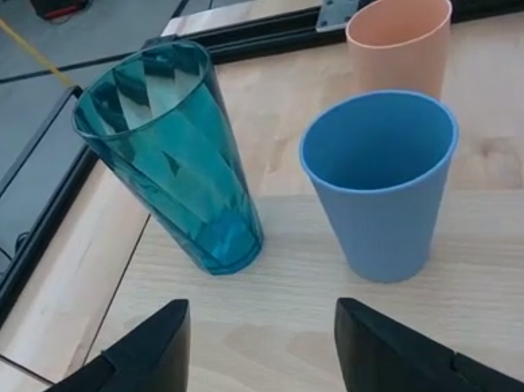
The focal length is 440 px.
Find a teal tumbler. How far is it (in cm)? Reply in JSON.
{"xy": [174, 154], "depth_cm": 24.6}
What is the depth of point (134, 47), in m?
2.900
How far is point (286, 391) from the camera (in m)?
0.275
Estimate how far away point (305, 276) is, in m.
0.323
